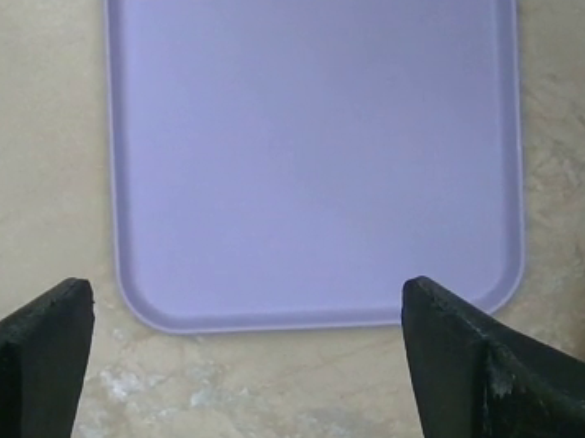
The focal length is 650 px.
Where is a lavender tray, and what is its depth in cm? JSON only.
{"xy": [312, 31], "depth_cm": 35.4}
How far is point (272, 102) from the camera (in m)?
0.355
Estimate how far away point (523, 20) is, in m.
0.357
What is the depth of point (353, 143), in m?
0.356
